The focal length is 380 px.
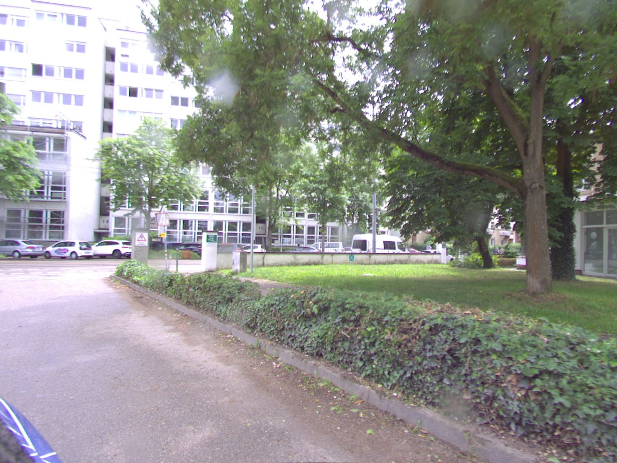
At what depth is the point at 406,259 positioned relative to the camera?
86.0 ft

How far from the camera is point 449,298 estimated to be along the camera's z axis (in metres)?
8.49

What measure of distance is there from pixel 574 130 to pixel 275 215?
38319 mm

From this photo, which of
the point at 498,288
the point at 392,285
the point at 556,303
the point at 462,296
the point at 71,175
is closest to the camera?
the point at 556,303

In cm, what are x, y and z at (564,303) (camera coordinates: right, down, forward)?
(516, 141, 757)

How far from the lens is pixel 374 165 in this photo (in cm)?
1675

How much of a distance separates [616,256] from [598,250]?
0.98 metres

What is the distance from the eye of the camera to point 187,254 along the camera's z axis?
117 ft

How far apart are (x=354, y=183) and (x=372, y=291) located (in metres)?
5.48

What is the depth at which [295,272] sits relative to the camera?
17.3 meters

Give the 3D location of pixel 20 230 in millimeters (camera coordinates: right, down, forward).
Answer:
(-26718, -145, 36736)

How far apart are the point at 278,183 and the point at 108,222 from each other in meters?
39.0

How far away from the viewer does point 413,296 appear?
29.3 ft

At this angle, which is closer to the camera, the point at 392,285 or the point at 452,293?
the point at 452,293

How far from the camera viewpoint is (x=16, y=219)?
36689mm

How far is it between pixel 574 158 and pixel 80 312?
698 inches

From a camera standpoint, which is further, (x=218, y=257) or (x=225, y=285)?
(x=218, y=257)

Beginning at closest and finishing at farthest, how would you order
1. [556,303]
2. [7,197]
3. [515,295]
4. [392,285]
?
1. [556,303]
2. [515,295]
3. [392,285]
4. [7,197]

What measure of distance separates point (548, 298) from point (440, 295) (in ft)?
7.12

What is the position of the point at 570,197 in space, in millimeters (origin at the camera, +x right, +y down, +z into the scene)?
(8208, -1033, 11727)

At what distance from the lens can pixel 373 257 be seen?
957 inches

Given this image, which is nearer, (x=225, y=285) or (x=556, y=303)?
(x=225, y=285)

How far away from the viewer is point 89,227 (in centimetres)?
4324
